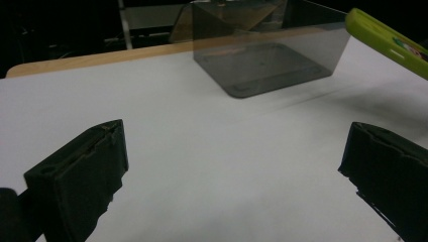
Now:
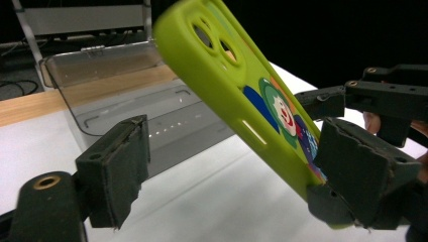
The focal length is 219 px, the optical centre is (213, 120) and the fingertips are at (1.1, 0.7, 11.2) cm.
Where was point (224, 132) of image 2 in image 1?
[320, 73]
